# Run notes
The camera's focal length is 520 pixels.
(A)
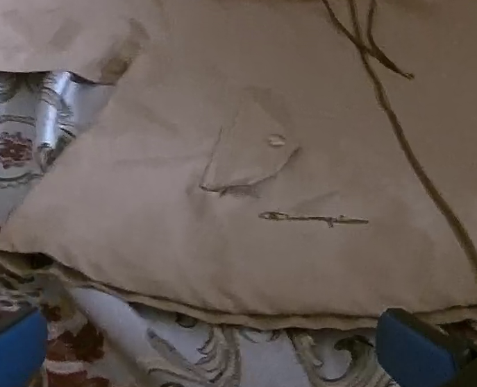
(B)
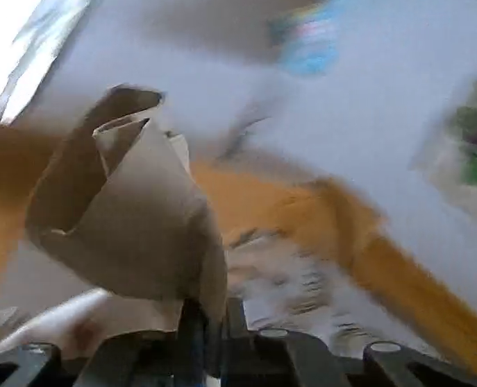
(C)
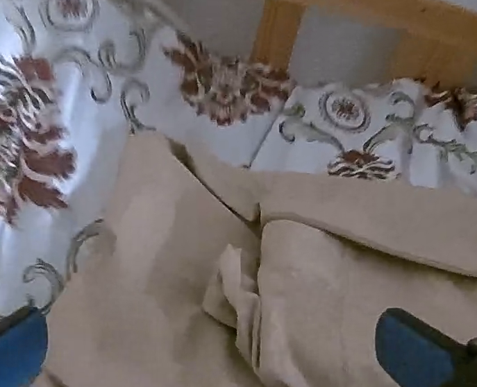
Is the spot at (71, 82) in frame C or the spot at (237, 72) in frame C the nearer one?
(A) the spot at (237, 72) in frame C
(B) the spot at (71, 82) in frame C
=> (B) the spot at (71, 82) in frame C
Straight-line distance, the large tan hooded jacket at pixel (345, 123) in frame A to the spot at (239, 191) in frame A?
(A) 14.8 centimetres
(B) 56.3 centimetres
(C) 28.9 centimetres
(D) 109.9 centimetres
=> (A) 14.8 centimetres
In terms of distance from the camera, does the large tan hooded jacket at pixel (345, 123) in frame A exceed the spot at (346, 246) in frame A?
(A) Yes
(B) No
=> (A) Yes
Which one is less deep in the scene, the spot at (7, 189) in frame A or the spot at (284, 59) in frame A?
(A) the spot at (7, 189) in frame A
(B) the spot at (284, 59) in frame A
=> (A) the spot at (7, 189) in frame A
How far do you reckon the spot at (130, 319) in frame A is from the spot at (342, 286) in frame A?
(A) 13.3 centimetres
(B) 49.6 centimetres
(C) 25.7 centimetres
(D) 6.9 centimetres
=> (A) 13.3 centimetres
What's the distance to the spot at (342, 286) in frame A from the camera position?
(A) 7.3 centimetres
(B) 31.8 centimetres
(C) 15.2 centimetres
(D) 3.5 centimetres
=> (B) 31.8 centimetres
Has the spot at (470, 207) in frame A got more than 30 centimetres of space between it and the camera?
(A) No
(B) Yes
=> (B) Yes
